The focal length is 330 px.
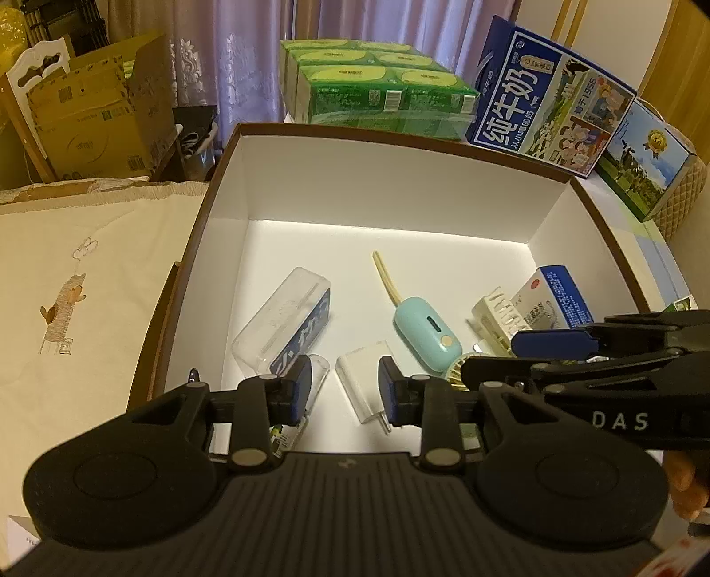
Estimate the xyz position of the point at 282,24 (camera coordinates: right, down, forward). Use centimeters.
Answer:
(-26.8, -106.7, 104.5)

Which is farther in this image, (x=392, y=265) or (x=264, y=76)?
(x=264, y=76)

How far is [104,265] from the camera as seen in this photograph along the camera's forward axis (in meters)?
0.592

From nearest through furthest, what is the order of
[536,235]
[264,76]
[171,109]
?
1. [536,235]
2. [171,109]
3. [264,76]

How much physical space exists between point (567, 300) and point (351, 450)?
0.221 meters

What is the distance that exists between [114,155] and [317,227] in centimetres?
82.3

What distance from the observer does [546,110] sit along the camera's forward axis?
0.417 meters

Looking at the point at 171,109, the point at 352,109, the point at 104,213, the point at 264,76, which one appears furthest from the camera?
the point at 264,76

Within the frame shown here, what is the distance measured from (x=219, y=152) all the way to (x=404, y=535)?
5.611ft

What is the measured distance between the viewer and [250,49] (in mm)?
1135

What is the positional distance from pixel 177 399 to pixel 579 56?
60.7cm

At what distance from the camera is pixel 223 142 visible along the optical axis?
148.3 cm

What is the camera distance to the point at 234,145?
0.237 metres

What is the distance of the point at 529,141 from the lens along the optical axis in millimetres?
473

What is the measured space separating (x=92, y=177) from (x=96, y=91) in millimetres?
300

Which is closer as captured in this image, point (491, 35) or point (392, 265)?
point (392, 265)

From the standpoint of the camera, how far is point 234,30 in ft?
3.430

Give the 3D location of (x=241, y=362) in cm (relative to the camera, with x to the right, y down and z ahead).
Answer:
(-7.2, 5.5, 21.3)

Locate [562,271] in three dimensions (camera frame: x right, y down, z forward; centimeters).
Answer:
(20.4, -1.0, 26.5)

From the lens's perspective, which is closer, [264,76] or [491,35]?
[491,35]

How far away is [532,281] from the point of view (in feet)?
0.898

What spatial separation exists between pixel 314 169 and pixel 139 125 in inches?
30.15

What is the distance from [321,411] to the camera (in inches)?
9.34
